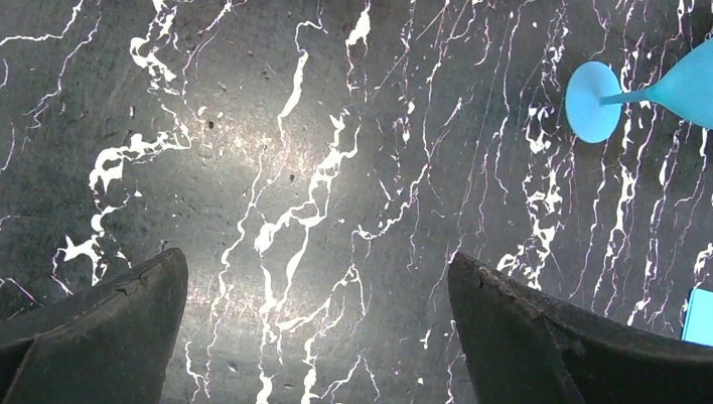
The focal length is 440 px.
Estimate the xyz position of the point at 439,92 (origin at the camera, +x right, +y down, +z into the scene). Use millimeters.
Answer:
(64, -86, 347)

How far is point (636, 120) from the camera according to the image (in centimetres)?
45.5

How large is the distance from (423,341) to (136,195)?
24.3cm

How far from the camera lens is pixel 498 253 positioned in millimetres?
385

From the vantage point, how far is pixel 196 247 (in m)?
0.272

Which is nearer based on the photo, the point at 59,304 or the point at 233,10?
the point at 59,304

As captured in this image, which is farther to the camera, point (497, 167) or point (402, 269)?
point (497, 167)

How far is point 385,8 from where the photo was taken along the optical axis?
0.321 m

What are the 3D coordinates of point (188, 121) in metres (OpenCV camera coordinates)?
(-0.105, -0.050, 0.266)

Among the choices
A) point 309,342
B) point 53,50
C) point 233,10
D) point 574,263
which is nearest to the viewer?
point 53,50

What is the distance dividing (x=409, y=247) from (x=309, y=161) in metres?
0.105

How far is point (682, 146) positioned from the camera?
49.0cm

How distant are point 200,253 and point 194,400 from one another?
9.9 cm

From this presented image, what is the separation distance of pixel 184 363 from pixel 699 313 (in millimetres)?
558

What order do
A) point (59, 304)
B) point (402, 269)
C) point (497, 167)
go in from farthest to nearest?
point (497, 167), point (402, 269), point (59, 304)

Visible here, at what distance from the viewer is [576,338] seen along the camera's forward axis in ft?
0.257

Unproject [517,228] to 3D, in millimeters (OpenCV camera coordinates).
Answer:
(140, 23, 392)

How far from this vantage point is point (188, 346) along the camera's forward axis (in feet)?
0.899

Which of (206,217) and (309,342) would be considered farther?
(309,342)

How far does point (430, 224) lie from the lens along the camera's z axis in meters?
0.351

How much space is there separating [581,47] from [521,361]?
0.400 m

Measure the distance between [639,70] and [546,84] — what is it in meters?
0.129

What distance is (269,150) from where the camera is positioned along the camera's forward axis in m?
0.289
